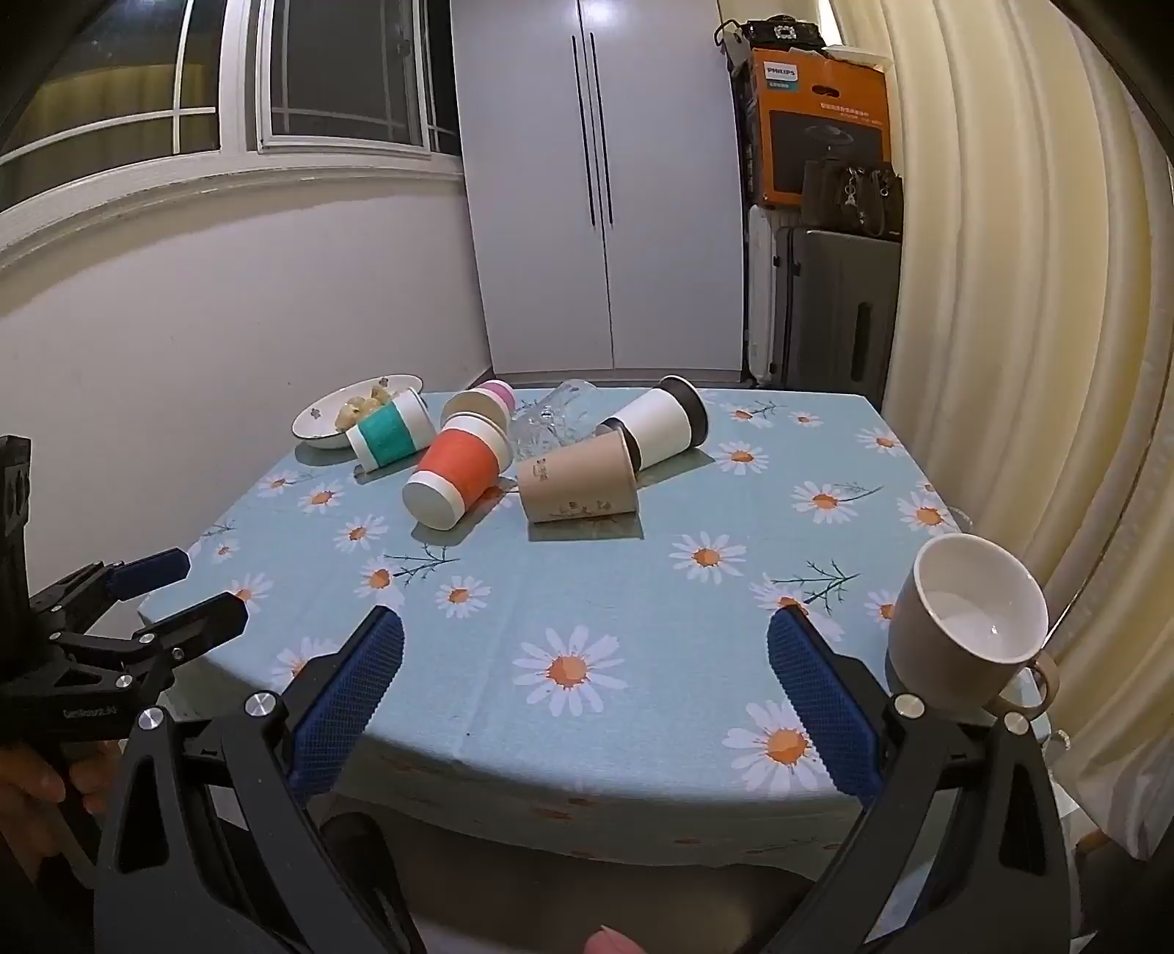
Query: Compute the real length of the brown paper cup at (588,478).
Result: approximately 8.8 cm
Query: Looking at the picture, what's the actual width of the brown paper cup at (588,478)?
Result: approximately 5.5 cm
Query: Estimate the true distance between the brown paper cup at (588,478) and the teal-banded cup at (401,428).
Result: approximately 24.2 cm
